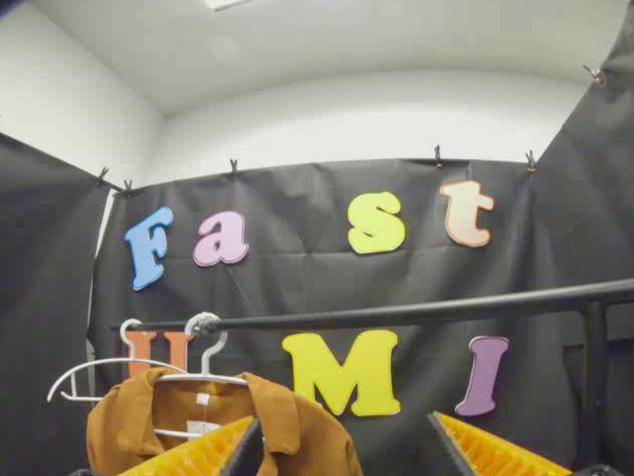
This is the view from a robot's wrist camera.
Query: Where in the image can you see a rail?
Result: (439, 307)
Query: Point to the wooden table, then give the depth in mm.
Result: wooden table not found
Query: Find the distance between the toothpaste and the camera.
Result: not in the image
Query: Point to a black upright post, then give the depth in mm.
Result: (594, 376), 135 mm
